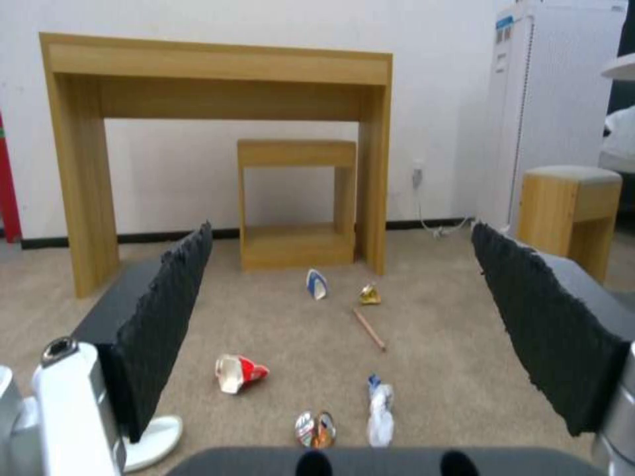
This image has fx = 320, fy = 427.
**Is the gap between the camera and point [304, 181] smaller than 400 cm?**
yes

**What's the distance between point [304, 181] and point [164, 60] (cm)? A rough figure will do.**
99

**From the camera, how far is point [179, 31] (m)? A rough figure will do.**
1.76

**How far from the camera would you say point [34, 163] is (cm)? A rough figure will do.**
172

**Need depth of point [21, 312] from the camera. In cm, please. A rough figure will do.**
120

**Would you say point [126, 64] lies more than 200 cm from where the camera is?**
no

